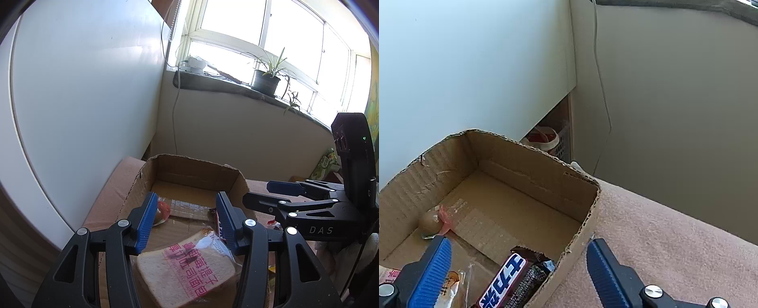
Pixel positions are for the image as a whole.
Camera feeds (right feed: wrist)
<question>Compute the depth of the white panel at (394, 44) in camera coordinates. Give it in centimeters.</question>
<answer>I'd estimate 22.0 centimeters.</answer>
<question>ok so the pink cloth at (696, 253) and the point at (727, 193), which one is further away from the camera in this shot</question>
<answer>The point at (727, 193) is the farther one.</answer>
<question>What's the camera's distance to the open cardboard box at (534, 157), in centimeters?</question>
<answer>It's 21.6 centimeters away.</answer>
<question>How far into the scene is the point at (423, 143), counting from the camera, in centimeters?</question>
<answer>Around 30.4 centimeters.</answer>
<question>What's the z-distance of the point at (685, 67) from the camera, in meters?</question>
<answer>I'd say 0.497 meters.</answer>
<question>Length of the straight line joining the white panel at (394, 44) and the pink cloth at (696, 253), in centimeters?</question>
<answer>Approximately 39.2 centimeters.</answer>
